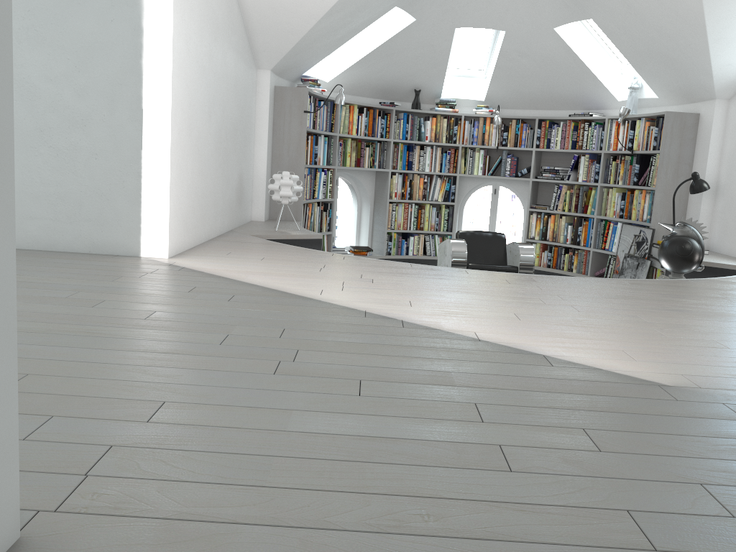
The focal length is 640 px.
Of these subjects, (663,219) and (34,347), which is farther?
(663,219)

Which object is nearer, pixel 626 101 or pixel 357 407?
pixel 357 407

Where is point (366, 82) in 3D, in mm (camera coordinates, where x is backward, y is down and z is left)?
(-7806, -2139, 22)

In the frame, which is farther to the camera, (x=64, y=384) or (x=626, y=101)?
(x=626, y=101)

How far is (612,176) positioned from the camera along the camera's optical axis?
7362 mm

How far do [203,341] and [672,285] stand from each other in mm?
3091

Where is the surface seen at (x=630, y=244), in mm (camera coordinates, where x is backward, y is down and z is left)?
(-6925, -132, -2856)

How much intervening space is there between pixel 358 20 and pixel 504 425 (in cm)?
531

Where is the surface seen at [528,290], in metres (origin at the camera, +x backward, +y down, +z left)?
(-3.54, 0.18, -0.89)

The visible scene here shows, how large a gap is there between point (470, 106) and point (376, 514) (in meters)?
7.87

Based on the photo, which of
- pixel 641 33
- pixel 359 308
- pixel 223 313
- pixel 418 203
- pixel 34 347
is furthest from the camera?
pixel 418 203

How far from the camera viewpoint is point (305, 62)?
665 centimetres

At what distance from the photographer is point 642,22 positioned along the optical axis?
5796 mm

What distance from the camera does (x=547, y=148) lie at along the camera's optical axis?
7963 millimetres

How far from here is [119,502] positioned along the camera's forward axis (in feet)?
3.77

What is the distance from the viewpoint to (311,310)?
2716mm

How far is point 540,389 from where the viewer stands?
1908 millimetres

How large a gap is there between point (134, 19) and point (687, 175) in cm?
550

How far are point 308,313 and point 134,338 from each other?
2.47ft

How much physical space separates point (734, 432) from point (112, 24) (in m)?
3.58

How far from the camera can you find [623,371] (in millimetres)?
2142

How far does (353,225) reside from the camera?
61.3ft

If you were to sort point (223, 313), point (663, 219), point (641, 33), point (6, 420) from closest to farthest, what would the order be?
point (6, 420), point (223, 313), point (641, 33), point (663, 219)
